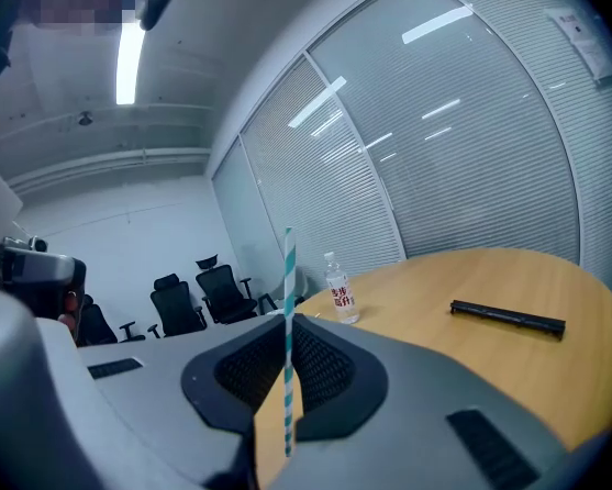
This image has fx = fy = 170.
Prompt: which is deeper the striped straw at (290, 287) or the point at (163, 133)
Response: The farther one is the point at (163, 133).

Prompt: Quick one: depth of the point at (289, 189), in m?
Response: The camera is 1.396 metres from the point at (289, 189).

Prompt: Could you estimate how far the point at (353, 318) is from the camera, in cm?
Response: 48.5 centimetres.

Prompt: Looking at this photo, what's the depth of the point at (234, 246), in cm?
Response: It's about 242.1 centimetres away.

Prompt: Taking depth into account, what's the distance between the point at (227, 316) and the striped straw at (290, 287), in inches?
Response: They're about 79.2 inches apart.

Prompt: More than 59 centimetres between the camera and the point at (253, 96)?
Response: yes

